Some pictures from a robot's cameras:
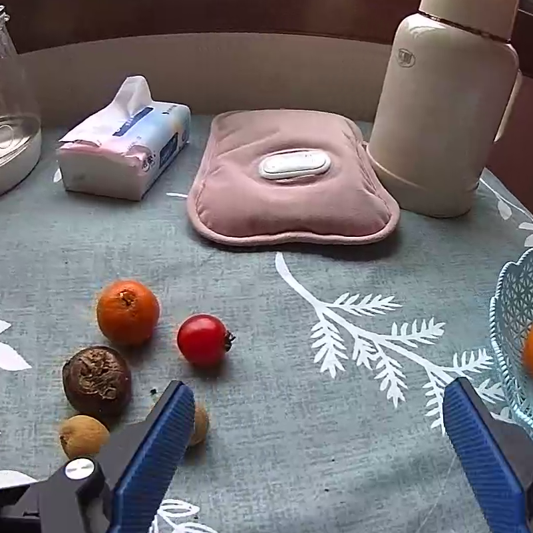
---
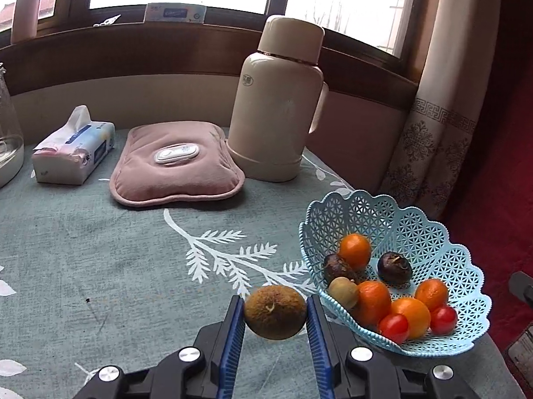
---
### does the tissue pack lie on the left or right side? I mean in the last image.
Left.

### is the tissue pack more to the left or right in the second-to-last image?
Left.

